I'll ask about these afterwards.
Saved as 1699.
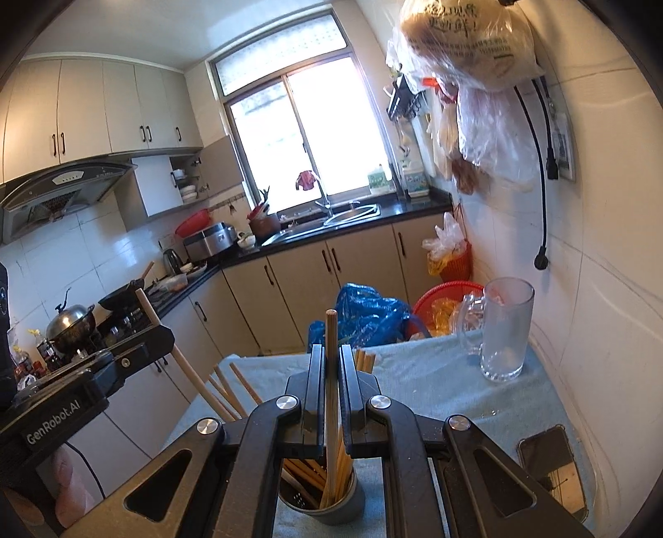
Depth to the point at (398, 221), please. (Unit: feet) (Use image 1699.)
4.1

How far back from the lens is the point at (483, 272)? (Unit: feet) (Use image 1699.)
3.0

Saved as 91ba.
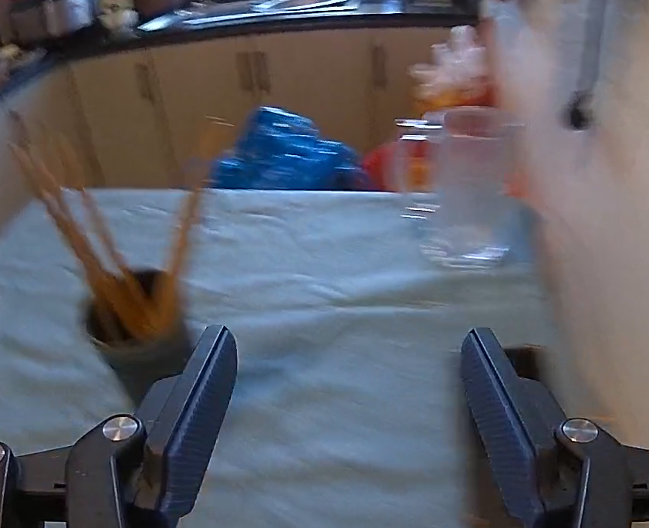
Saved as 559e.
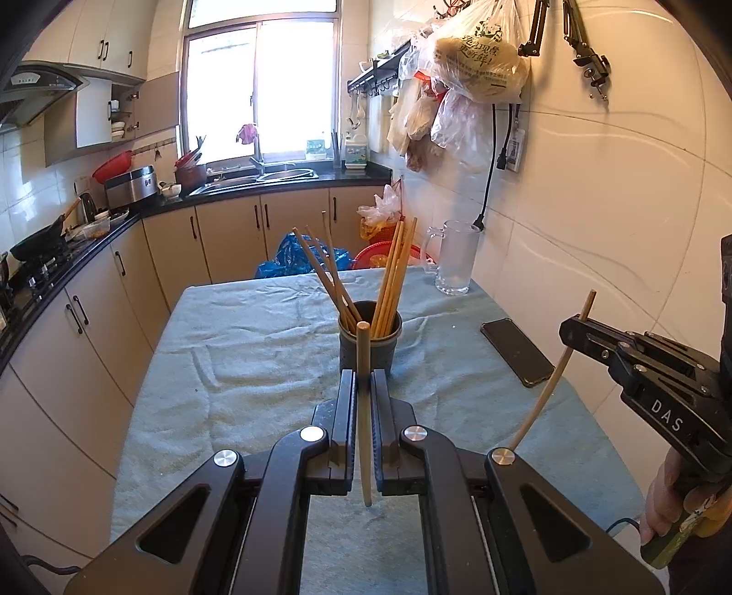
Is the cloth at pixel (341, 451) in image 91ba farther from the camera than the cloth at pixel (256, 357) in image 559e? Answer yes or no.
no

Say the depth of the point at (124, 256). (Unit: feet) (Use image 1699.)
4.3

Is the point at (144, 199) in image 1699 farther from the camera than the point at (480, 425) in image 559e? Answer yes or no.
yes

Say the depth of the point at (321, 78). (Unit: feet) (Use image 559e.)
4.9

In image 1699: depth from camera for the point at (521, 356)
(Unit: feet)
1.0

